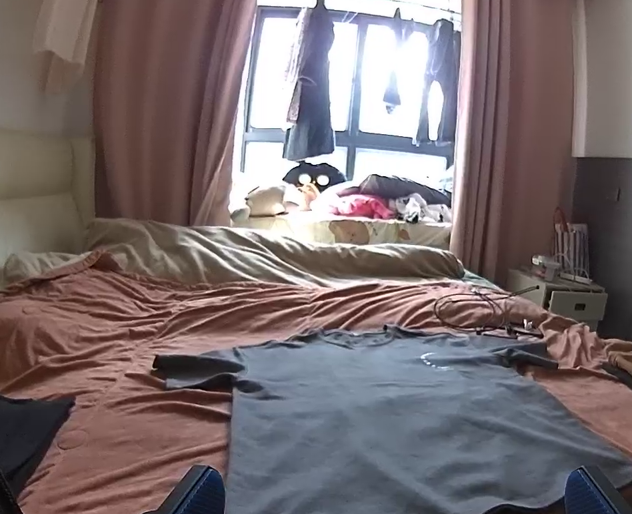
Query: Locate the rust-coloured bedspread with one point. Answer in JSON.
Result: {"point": [121, 350]}
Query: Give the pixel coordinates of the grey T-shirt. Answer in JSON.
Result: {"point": [388, 430]}
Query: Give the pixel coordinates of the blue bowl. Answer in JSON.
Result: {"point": null}
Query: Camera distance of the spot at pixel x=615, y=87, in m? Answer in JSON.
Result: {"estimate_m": 1.72}
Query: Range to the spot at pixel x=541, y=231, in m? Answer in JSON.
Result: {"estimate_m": 2.07}
